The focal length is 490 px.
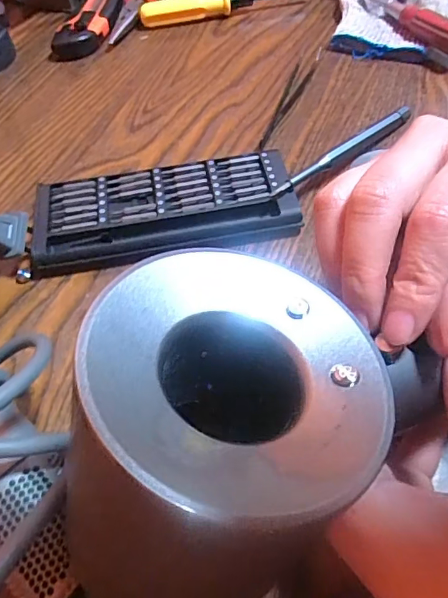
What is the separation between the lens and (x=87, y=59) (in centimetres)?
40.6

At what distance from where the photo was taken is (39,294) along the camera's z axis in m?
0.277

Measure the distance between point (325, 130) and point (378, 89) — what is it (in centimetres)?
6.5

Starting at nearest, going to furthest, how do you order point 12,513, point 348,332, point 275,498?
point 275,498 < point 348,332 < point 12,513

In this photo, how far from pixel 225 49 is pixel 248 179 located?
0.175 m

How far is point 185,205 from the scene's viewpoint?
0.294 m

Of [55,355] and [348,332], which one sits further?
[55,355]

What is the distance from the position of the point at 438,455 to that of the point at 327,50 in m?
0.353

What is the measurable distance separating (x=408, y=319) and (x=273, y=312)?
0.043 meters

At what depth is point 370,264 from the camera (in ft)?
0.506

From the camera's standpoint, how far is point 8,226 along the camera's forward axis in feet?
0.877

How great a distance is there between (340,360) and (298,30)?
1.275ft

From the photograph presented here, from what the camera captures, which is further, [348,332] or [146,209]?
[146,209]

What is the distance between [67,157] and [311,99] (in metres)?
0.188

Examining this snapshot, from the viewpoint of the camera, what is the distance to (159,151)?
0.339 meters

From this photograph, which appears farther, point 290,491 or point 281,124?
point 281,124

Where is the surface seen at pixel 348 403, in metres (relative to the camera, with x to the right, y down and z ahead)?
(0.030, 0.025, 0.122)

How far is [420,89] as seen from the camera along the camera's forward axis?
0.364 m

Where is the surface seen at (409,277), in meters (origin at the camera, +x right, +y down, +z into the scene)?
(0.057, -0.007, 0.151)

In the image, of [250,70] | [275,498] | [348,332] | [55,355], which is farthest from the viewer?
[250,70]

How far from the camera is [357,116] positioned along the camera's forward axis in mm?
349

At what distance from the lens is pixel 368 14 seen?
40.2 centimetres

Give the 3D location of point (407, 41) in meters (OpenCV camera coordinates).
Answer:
(0.153, -0.213, 0.384)
